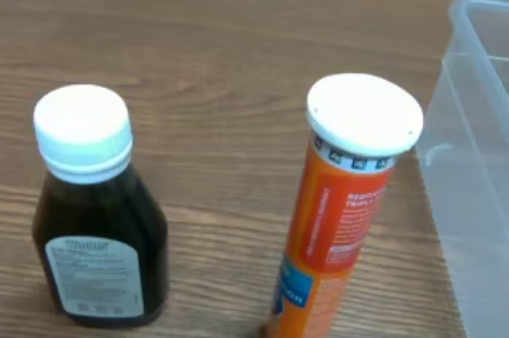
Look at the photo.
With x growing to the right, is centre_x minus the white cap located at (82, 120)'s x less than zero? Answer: no
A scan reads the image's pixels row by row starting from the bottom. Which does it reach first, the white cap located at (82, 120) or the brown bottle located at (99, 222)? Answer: the brown bottle
